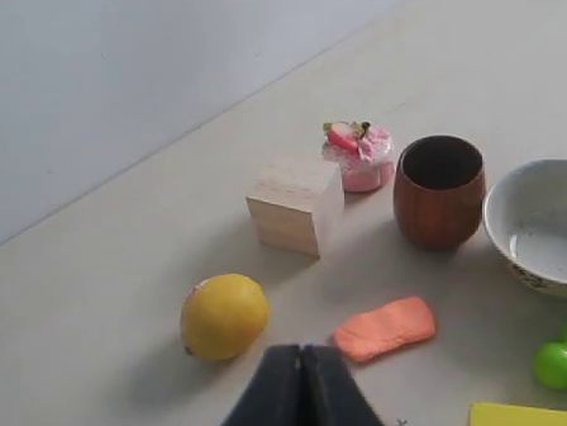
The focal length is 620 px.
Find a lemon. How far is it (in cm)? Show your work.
Location: (225, 311)
Endpoints: (181, 316), (267, 316)
Size in pixels = 267 − 181 = 86 px
True size ≈ 6.3 cm
Depth = focal length × true size ÷ size in pixels = 620 × 6.3 ÷ 86 = 45.4 cm
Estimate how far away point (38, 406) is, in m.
0.480
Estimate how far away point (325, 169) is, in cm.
52.3
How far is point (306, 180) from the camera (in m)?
0.517
